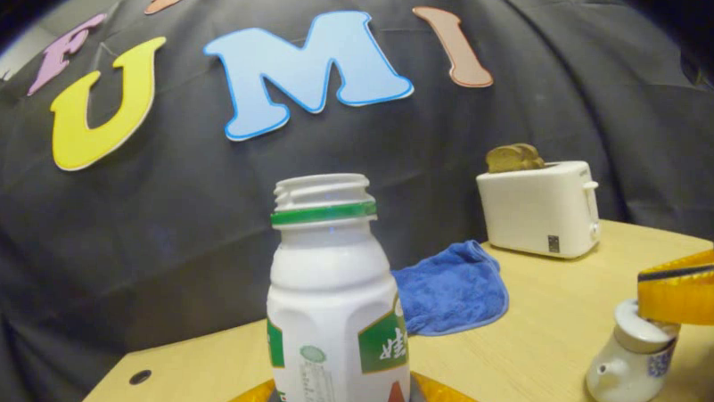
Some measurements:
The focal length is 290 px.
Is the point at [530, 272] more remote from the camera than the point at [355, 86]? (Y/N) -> N
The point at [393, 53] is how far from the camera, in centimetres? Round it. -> 53 centimetres
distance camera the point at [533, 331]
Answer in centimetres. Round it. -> 24 centimetres
